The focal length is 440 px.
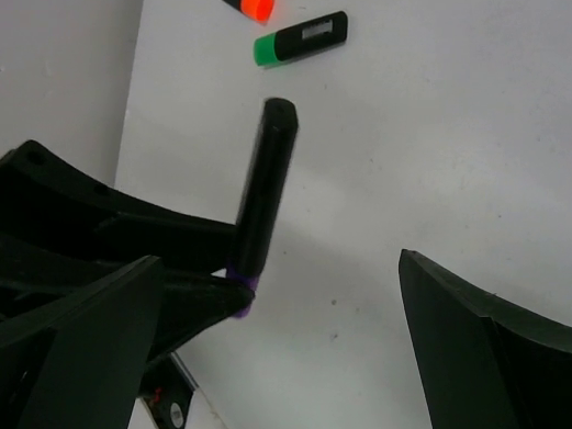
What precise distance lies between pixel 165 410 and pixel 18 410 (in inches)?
21.64

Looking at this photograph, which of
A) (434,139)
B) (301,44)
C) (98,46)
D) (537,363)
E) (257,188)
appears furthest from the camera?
(98,46)

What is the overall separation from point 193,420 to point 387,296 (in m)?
0.330

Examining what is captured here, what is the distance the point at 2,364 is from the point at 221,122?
16.77 inches

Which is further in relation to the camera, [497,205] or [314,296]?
[314,296]

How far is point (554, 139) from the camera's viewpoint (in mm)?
220

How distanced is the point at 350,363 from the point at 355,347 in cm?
1.4

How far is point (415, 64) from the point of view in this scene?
28.6cm

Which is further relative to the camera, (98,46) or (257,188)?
(98,46)

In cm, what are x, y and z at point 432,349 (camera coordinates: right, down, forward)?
(3.9, 3.6, 11.6)

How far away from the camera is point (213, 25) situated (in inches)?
19.39

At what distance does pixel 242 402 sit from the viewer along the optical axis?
442mm

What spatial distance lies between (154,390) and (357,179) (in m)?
0.428

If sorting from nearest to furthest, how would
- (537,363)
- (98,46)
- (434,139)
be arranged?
(537,363) < (434,139) < (98,46)

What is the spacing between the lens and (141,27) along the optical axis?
0.662 meters

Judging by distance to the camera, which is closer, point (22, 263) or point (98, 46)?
point (22, 263)

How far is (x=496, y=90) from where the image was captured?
0.798ft

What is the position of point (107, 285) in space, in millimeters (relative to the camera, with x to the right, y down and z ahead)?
(-46, 18, 113)

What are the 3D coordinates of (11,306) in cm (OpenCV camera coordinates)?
(-10.7, 3.6, 17.1)

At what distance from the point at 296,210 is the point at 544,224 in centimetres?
20.0

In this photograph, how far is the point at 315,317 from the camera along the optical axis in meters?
0.360

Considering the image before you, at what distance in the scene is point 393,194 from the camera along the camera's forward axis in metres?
0.299

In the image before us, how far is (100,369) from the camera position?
10.3cm
